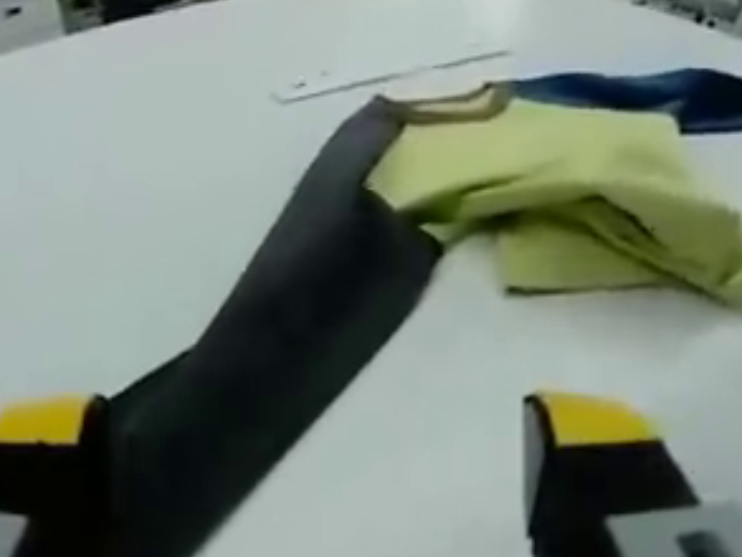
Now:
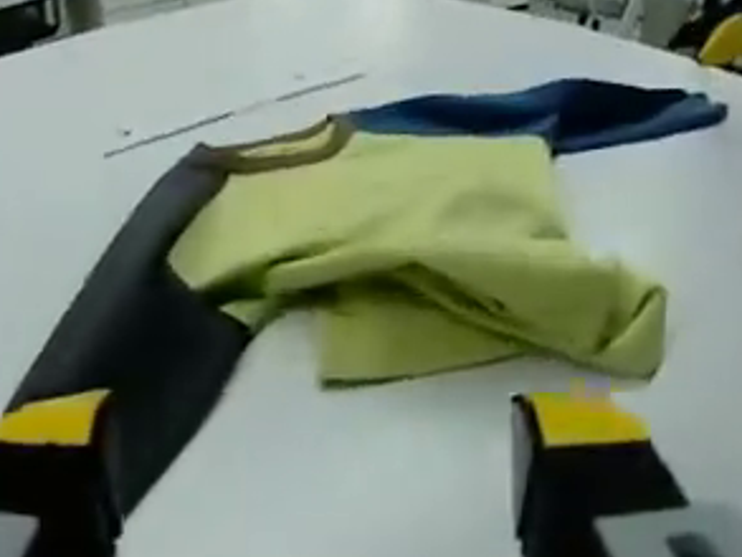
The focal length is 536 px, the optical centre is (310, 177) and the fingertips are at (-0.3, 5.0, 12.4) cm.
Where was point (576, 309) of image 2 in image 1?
[707, 248]
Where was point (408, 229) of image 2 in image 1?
[585, 167]
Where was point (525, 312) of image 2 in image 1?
[671, 245]
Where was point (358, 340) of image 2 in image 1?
[534, 258]
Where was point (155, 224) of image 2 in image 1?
[348, 158]
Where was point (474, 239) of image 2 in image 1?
[638, 181]
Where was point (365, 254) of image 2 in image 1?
[552, 185]
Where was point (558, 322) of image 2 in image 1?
[693, 257]
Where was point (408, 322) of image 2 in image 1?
[574, 247]
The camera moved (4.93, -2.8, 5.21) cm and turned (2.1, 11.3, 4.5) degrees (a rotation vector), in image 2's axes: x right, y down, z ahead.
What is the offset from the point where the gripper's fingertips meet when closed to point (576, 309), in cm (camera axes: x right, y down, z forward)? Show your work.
Match in image 1: (707, 248)
Lens distortion: too large to triangulate
Depth ≈ 20.9 cm
Right of the camera ≈ 11.6 cm
Down from the camera ≈ 5.8 cm
From the fingertips = (right, down, depth) − fingertips = (11.6, 5.8, 20.9) − (-0.3, 5.0, 12.4) = (11.9, 0.8, 8.5) cm
Between the fingers? no
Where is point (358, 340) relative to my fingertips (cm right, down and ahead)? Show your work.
Match in image 1: (534, 258)
Lens distortion: large, but it has little effect on this depth
Without the rotation = (534, 258) rotated by (-2.1, -11.3, -4.5) degrees = (425, 260)
Disparity in y = 260 − 340 = -80 px
Pixels from centre = 260 − 177 = 83 px
Depth = (focal length × move down − pixels from centre × move ahead) ÷ disparity = (536 × (-2.8) − 83 × 5.21) ÷ (-80) = (-1500.8 − 432.43) ÷ (-80) = -1933.23 ÷ (-80) = 24.2 cm
Right of the camera ≈ 2.2 cm
Down from the camera ≈ 7.6 cm
From the fingertips = (right, down, depth) − fingertips = (2.2, 7.6, 24.2) − (-0.3, 5.0, 12.4) = (2.5, 2.6, 11.8) cm
Between the fingers? no
